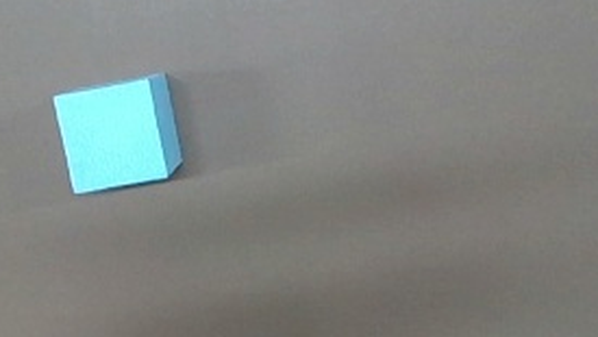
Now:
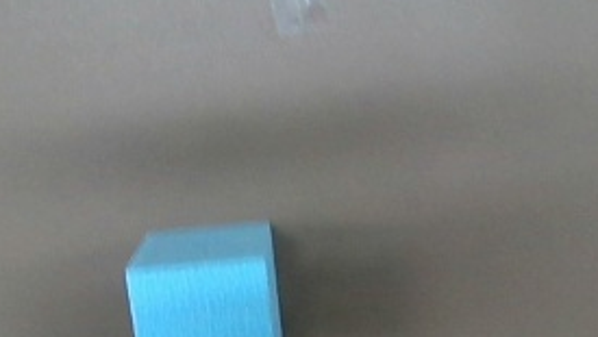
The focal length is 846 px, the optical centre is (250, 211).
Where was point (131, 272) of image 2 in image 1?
[58, 99]
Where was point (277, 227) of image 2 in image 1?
[170, 73]
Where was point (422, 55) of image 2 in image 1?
out of view
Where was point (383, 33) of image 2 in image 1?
out of view
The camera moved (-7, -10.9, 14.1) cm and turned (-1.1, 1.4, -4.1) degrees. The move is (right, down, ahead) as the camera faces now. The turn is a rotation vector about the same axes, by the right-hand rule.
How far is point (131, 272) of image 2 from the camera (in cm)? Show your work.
In image 1: (58, 99)
Lens distortion: small
Without the rotation = (58, 99) rotated by (1.1, -1.4, 4.1) degrees = (45, 67)
Disparity in y = 67 - 272 = -205 px
Pixels from centre = 67 - 211 = -144 px
Depth = (focal length * move down - pixels from centre * move ahead) / disparity = (846 * (-10.9) - (-144) * 14.1) / (-205) = (-9221.4 - (-2030.4)) / (-205) = -7191 / (-205) = 35.1 cm
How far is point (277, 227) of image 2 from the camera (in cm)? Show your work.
In image 1: (170, 73)
Lens distortion: small
Without the rotation = (170, 73) rotated by (1.1, -1.4, 4.1) degrees = (160, 50)
Disparity in y = 50 - 227 = -177 px
Pixels from centre = 50 - 211 = -161 px
Depth = (focal length * move down - pixels from centre * move ahead) / disparity = (846 * (-10.9) - (-161) * 14.1) / (-177) = (-9221.4 - (-2270.1)) / (-177) = -6951.3 / (-177) = 39.3 cm
